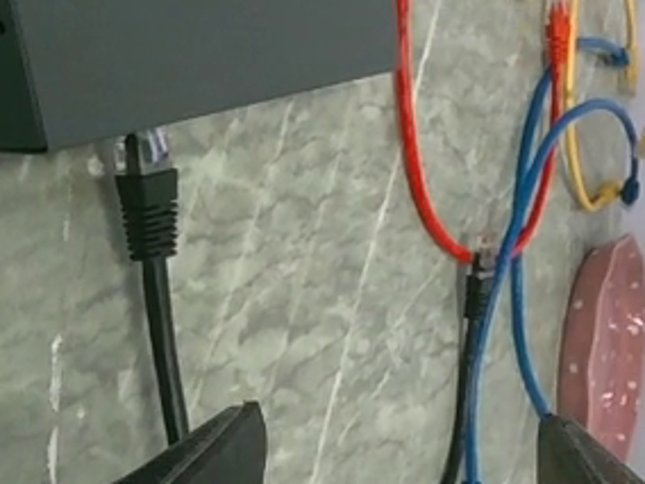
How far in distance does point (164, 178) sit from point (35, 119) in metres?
0.046

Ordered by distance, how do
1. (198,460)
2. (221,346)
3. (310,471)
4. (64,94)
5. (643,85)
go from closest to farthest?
1. (198,460)
2. (64,94)
3. (221,346)
4. (310,471)
5. (643,85)

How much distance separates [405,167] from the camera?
1.229ft

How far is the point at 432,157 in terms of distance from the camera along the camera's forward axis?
0.398 m

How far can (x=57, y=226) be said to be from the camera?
0.721 ft

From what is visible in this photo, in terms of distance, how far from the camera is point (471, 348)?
43.7 cm

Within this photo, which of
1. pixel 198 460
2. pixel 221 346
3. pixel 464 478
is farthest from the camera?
pixel 464 478

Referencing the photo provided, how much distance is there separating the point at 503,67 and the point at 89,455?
1.048ft

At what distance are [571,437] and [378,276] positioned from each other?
236 millimetres

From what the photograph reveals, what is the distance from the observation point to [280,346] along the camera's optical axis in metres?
0.301

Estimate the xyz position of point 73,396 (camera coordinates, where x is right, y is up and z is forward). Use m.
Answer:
(-0.061, -0.038, 0.225)

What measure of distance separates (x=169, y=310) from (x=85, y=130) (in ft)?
0.194

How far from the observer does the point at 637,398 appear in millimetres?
730

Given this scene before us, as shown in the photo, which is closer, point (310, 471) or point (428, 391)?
point (310, 471)

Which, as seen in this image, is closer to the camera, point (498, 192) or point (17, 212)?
point (17, 212)

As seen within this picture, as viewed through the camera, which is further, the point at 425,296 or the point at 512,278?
the point at 512,278

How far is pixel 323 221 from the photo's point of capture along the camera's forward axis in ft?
1.055

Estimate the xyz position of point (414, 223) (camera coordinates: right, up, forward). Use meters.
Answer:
(0.040, 0.008, 0.384)

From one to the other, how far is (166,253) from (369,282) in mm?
135

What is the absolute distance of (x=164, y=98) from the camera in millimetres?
212

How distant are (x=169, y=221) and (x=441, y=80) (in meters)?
0.209

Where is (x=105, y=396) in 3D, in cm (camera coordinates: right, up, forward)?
(-5.5, -4.0, 23.4)

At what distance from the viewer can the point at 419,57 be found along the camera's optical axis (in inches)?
15.04
